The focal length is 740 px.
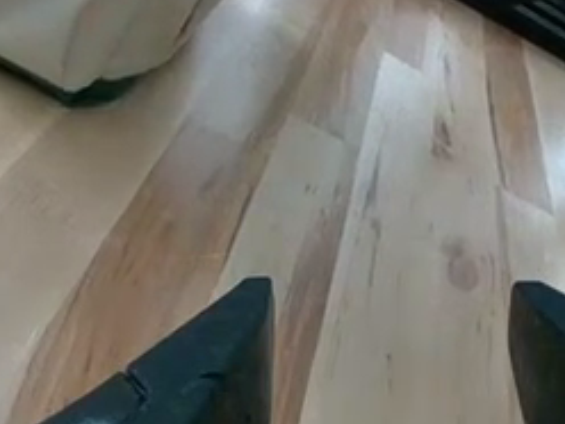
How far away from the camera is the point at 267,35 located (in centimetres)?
45.6

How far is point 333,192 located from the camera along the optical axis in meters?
0.36

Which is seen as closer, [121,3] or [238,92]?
[121,3]

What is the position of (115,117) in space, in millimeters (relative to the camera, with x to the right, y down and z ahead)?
(-74, -42, 331)

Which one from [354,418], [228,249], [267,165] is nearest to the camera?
[354,418]

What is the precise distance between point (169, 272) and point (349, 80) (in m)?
0.23

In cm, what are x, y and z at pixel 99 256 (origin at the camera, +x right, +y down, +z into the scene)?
(-6.5, 1.6, 26.9)

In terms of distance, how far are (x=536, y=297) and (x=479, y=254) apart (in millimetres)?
297

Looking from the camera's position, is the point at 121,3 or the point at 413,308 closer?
the point at 121,3

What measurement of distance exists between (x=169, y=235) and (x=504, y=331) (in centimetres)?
16.4

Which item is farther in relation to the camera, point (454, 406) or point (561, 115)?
point (561, 115)

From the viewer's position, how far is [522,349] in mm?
96

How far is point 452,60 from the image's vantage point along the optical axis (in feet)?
1.89

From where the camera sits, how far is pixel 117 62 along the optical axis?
32.1 cm

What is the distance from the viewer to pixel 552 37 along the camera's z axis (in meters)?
0.71

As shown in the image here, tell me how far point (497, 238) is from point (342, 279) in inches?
4.97

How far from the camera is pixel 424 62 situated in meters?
0.55

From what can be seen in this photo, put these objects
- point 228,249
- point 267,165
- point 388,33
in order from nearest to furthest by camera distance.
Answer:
point 228,249
point 267,165
point 388,33

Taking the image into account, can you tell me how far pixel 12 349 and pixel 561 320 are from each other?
0.18m

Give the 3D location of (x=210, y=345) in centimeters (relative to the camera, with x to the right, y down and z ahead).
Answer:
(-0.8, 1.5, 8.2)

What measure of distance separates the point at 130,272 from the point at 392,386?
10.9cm

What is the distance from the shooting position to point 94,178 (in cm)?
29.7

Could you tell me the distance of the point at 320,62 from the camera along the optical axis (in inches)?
18.25
